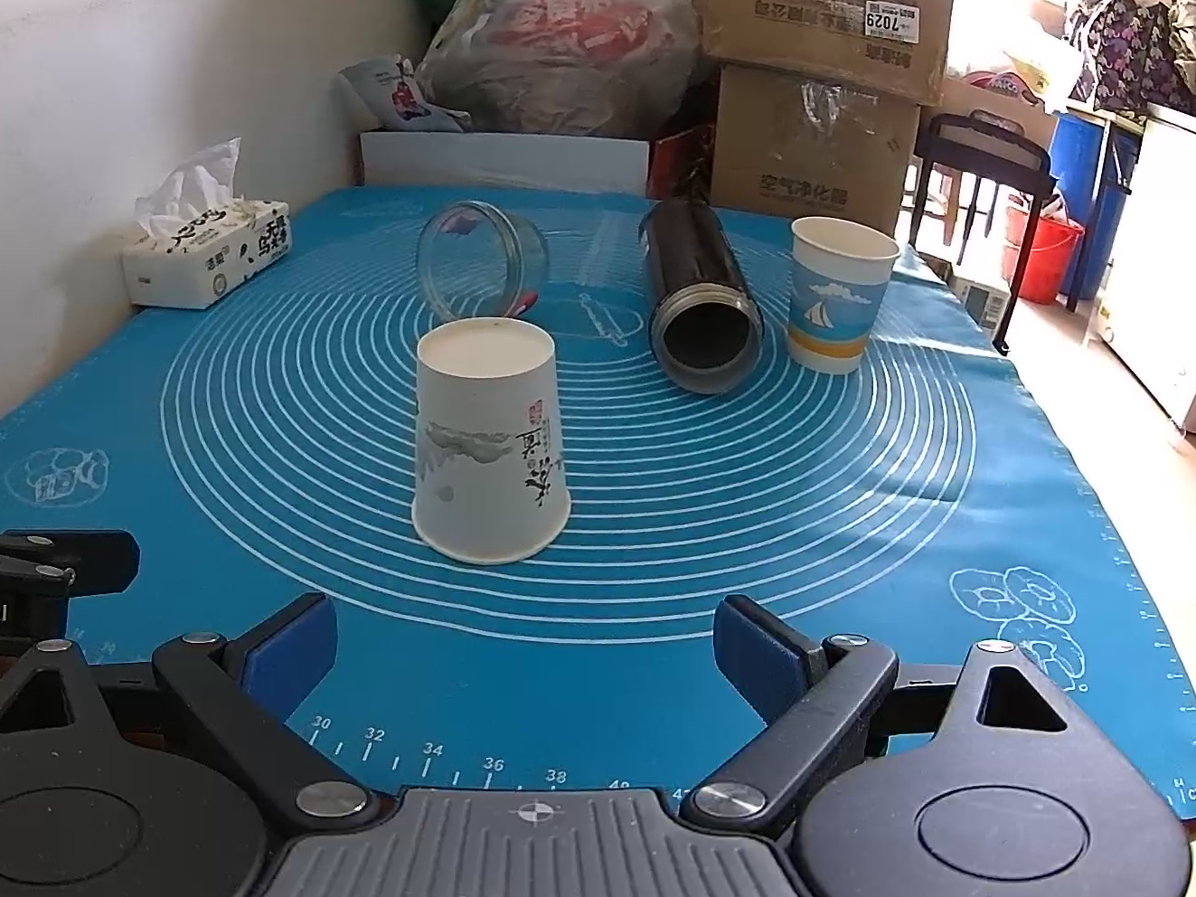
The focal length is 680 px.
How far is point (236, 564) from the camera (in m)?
0.252
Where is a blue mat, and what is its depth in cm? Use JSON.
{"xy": [718, 499], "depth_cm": 29.3}
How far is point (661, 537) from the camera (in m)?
0.273
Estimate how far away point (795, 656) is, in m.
0.101
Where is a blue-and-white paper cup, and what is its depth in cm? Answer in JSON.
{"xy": [840, 291], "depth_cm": 35.5}
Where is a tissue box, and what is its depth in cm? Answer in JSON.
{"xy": [203, 252], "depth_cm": 43.9}
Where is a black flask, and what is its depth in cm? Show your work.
Position in the image: (701, 291)
Endpoints: (653, 299), (749, 292)
Size in pixels = √((749 - 653)² + (299 - 292)²) = 96 px
True size ≈ 5.2 cm
Distance from the camera = focal length × true size / size in pixels = 680 × 5.2 / 96 = 36.8 cm
